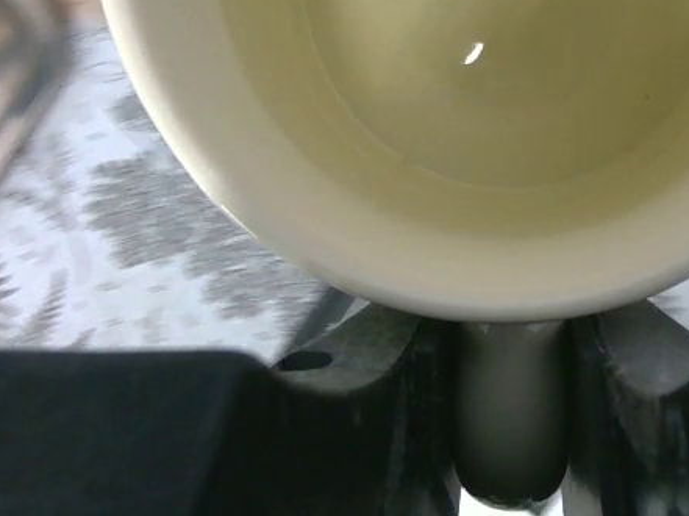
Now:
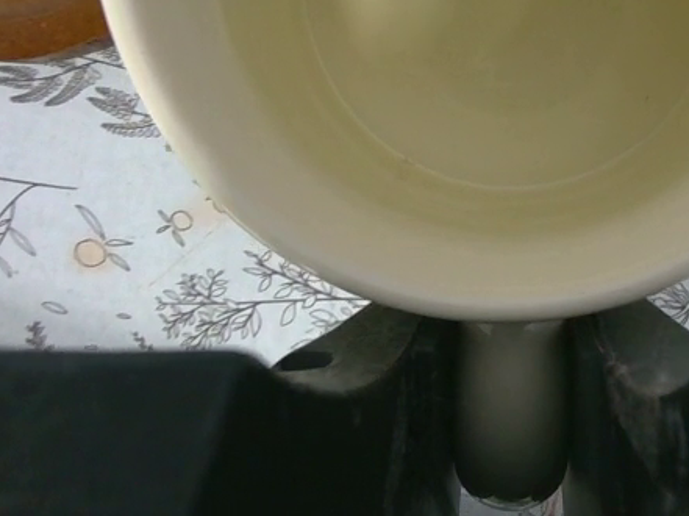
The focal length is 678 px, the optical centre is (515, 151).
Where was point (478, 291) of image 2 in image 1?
moved
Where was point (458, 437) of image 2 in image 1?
on the gripper
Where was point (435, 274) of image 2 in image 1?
moved
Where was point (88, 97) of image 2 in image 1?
hidden
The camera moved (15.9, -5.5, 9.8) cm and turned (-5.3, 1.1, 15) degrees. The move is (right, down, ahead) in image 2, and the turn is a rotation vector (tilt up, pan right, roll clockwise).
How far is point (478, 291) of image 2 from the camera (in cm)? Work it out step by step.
Same point in image 1: it moved, so can't triangulate
Depth ≈ 8.1 cm
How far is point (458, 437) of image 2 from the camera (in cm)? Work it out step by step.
Same point in image 1: it moves with the camera, so can't triangulate
Depth ≈ 10.4 cm
